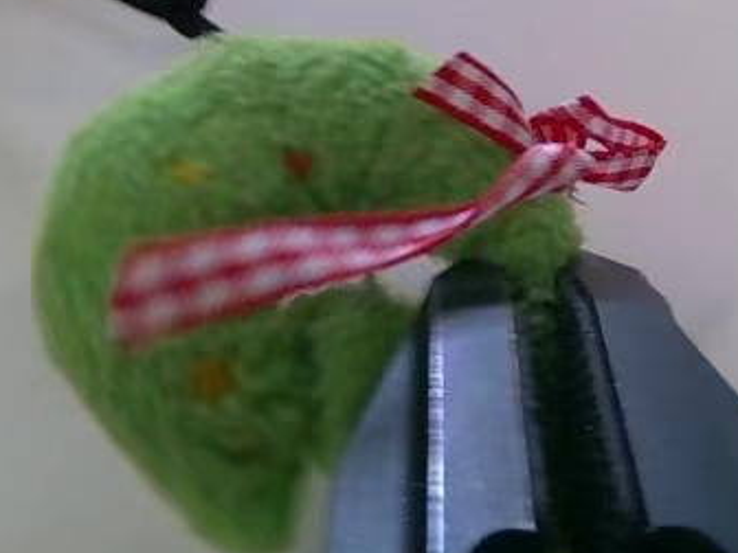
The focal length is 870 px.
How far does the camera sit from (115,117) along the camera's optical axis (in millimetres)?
98

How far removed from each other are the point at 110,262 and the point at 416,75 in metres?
0.038

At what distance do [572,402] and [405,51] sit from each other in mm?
43

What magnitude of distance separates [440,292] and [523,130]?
2.0 cm

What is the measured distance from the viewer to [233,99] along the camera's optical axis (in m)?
0.094

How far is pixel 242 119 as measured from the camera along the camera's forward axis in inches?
3.70

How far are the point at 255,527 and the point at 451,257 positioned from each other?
0.036 metres

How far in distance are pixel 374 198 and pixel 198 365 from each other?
2.5 centimetres

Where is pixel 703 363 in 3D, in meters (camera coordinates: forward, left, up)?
(0.071, -0.028, -0.007)

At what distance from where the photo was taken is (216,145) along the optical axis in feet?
0.308

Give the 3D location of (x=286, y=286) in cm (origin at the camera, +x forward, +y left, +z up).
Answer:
(9.2, 0.8, -0.1)

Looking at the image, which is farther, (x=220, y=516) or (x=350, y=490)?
(x=220, y=516)

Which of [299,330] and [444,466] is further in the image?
[299,330]

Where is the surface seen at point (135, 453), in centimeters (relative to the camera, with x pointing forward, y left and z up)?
(9.4, 2.4, -1.9)

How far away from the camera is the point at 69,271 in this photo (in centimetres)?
9.5

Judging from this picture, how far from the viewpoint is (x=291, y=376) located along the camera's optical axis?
0.303ft

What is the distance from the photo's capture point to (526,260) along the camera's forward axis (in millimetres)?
93

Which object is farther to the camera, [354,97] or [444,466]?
[354,97]

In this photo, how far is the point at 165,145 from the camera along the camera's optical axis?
9.4cm

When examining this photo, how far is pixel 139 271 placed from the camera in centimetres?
9.3
